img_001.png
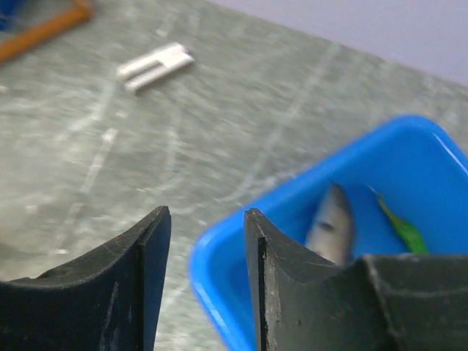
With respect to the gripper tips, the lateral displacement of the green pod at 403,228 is 24.6 centimeters right.
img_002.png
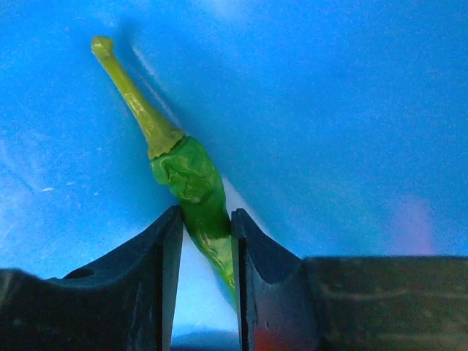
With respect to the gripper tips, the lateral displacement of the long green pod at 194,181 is 0.4 centimeters left.
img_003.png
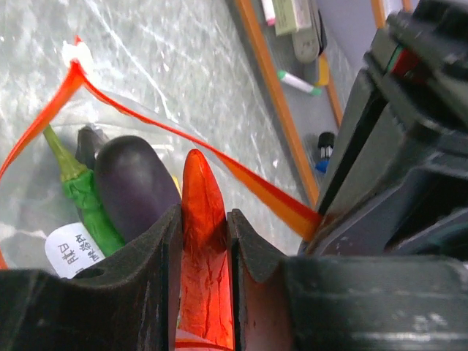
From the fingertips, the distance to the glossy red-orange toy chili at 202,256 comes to 2.2 centimeters.
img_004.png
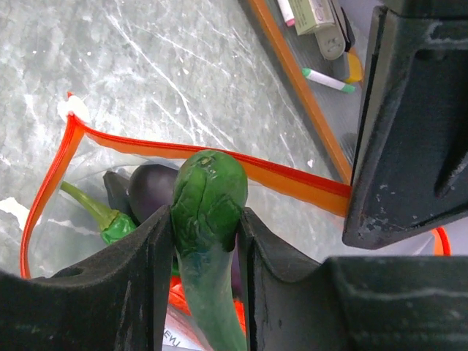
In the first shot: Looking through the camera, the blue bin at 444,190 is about 35.5 centimeters away.
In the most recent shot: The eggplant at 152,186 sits 7.5 centimeters from the gripper's fingertips.
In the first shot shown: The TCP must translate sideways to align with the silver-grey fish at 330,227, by 13.9 centimeters right.
